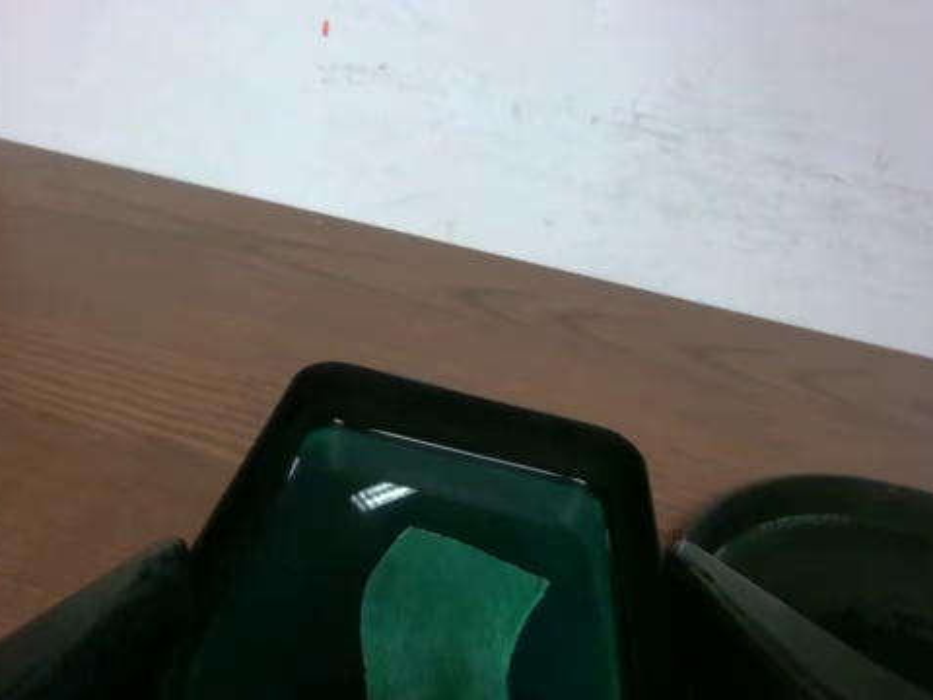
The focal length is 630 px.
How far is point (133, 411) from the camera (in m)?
0.349
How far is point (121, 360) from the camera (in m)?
0.382
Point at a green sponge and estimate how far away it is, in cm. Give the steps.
Pixel: (449, 601)
Edges: (363, 601), (510, 655)
Span in the image = √((510 - 363)² + (655 - 601)²) = 157 px
True span ≈ 6.0 cm
Distance = focal length · true span / span in the image = 630 · 6.0 / 157 = 24.1 cm
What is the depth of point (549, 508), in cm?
33.9
